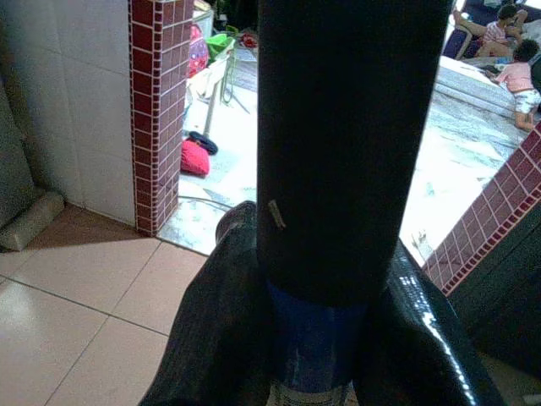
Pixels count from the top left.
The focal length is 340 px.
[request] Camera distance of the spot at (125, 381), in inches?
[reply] 30.6 in
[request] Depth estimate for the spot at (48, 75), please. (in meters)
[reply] 0.857 m
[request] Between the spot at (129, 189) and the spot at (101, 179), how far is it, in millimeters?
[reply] 96 mm
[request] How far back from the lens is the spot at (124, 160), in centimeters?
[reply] 94.2 cm
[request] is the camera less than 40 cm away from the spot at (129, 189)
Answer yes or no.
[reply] no
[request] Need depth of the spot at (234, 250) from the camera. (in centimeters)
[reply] 6.7 cm
